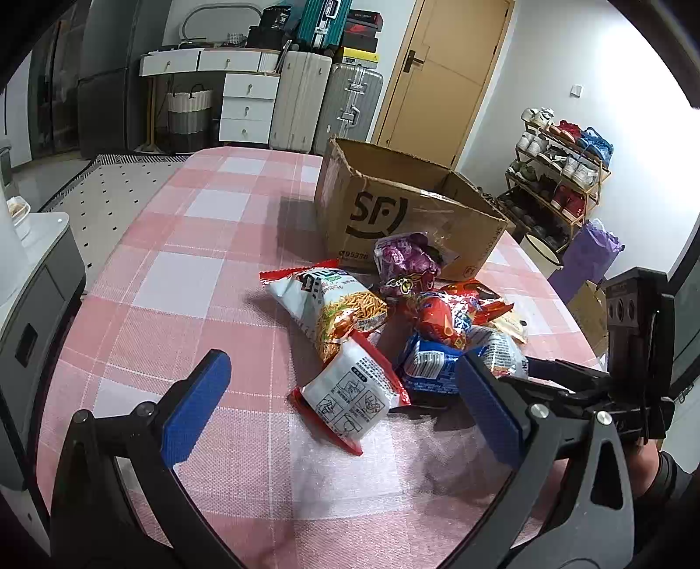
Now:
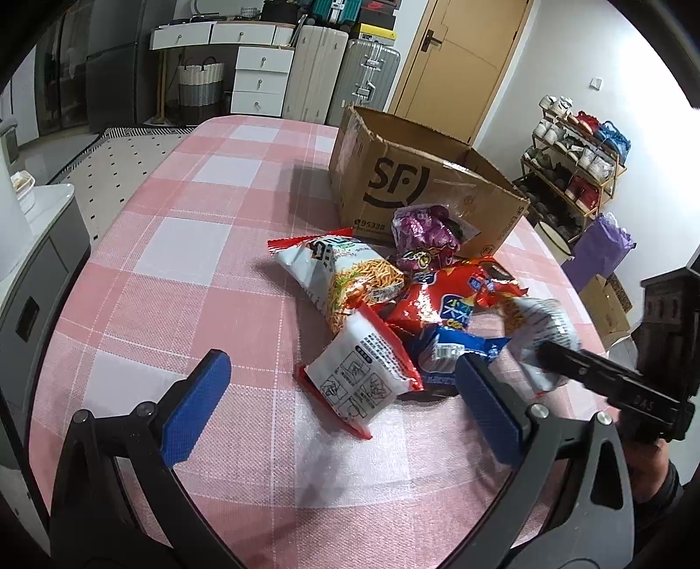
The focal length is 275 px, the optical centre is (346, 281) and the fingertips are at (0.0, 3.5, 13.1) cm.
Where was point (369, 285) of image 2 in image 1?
[355, 316]
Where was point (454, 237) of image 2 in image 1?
[434, 262]
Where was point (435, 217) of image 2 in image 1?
[415, 244]
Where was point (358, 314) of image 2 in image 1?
[350, 339]
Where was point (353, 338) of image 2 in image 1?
[349, 361]
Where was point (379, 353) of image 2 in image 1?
[373, 373]
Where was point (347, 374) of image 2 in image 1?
[343, 392]
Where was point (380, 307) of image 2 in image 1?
[367, 334]
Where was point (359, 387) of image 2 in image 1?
[355, 403]
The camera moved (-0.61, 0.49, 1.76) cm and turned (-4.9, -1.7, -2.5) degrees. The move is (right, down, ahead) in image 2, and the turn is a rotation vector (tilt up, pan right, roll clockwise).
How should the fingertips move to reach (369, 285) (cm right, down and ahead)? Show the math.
In image 1: (355, 316)
Lens distortion: small
Without the rotation = (355, 316) rotated by (4.9, 1.7, 2.5) degrees = (362, 293)
Disparity in y = 293 - 285 = 8 px, too small to triangulate
Depth ≈ 21.9 cm
Right of the camera = (x - centre x) * depth / focal length = (369 - 346) * 21.9 / 275 = 1.8 cm
Down from the camera = (y - centre y) * depth / focal length = (285 - 281) * 21.9 / 275 = 0.3 cm
From the fingertips = (right, down, depth) - fingertips = (1.8, 0.3, 21.9) - (0.0, 3.5, 13.1) = (1.8, -3.2, 8.8) cm
Between the fingers? no
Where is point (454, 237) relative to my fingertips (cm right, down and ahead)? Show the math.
In image 1: (434, 262)
Lens distortion: small
Without the rotation = (434, 262) rotated by (4.9, 1.7, 2.5) degrees = (445, 242)
Disparity in x = 445 - 454 = -9 px, too small to triangulate
Depth ≈ 28.1 cm
Right of the camera ≈ 11.8 cm
Down from the camera ≈ -4.8 cm
From the fingertips = (right, down, depth) - fingertips = (11.8, -4.8, 28.1) - (0.0, 3.5, 13.1) = (11.8, -8.3, 15.0) cm
Between the fingers? no
